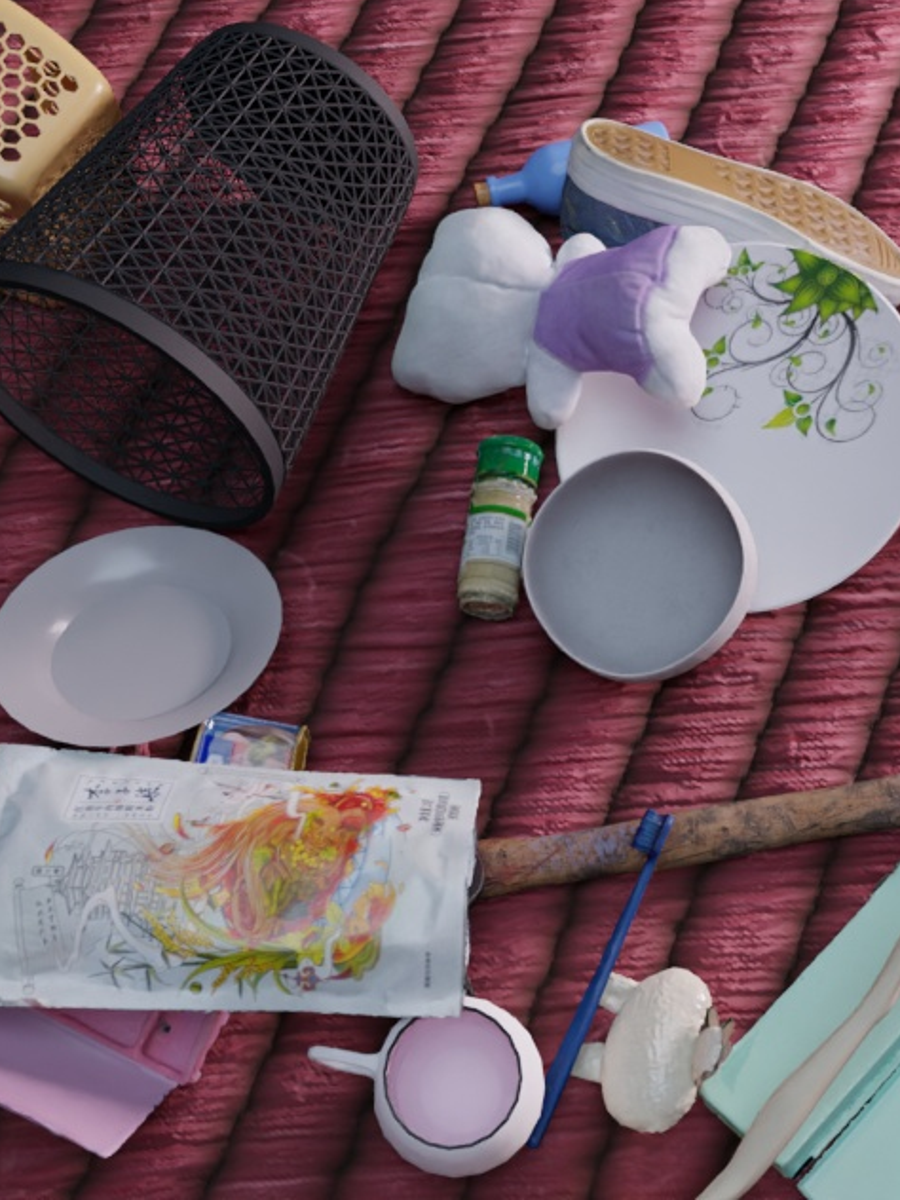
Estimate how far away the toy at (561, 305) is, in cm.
106.1
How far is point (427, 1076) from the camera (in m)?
0.87
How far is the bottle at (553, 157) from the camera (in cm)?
115.2
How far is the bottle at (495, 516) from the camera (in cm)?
105.6
